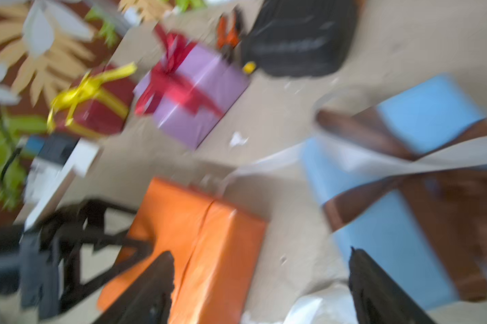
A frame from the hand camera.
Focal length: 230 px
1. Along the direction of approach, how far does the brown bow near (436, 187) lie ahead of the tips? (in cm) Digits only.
6
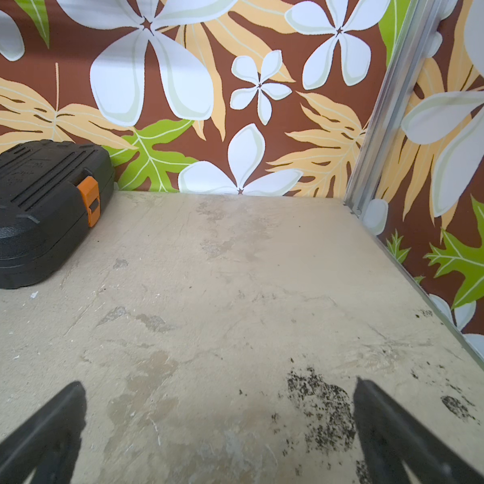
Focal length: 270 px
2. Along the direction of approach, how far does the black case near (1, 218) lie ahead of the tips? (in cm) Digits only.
17
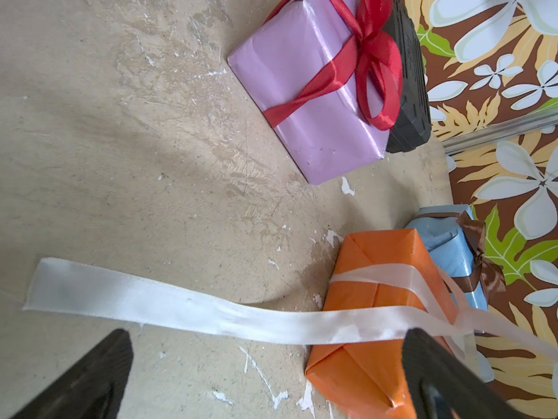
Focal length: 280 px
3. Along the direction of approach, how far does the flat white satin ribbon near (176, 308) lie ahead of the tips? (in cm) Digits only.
5
